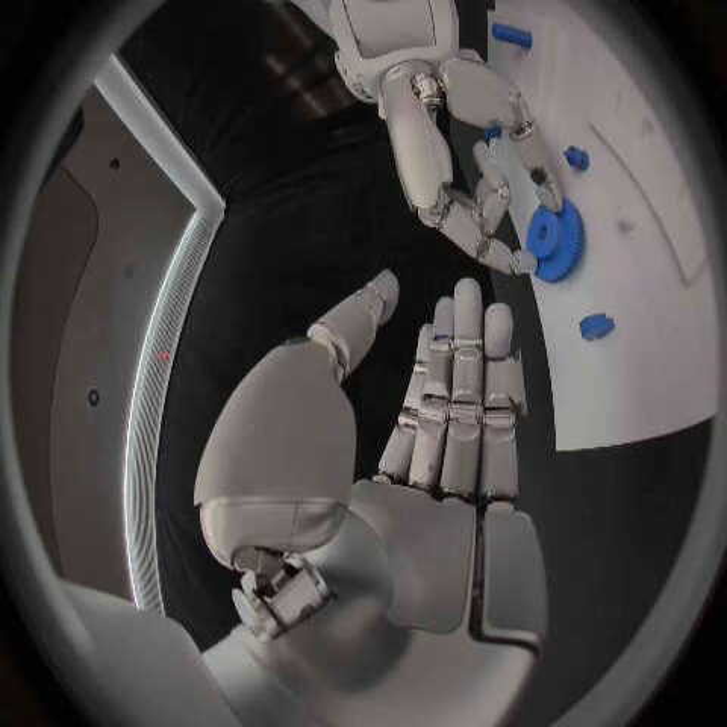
checking depth order, the spot at [361, 224] or the spot at [299, 206] nearer the camera? the spot at [361, 224]
Between the spot at [309, 273] and the spot at [220, 202], which is at greater depth? the spot at [220, 202]
Not the pixel distance, the real one: how far is the spot at [273, 276] from the spot at [220, 202], in cm? Roughly is fine. Write numbers in words. one hundred twelve centimetres
Please determine how far apart the spot at [208, 406] and the spot at [299, 206] are. (in cm) Roughly is fine. Write numbers in words. one hundred six centimetres
From this vantage point, how far off is the spot at [208, 406], in cm? Roughly is fine. Write numbers in words. eighty-six centimetres
